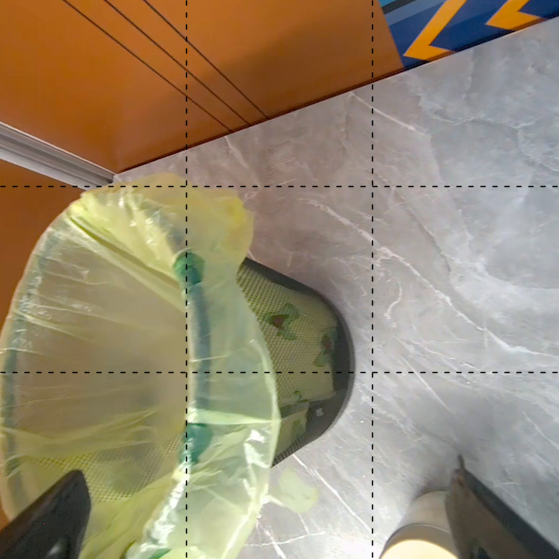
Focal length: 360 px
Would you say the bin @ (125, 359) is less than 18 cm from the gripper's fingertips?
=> No
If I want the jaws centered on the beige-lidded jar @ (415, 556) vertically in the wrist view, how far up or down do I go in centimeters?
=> 18.5 down
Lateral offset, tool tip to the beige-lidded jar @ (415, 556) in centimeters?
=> 10.3 to the right
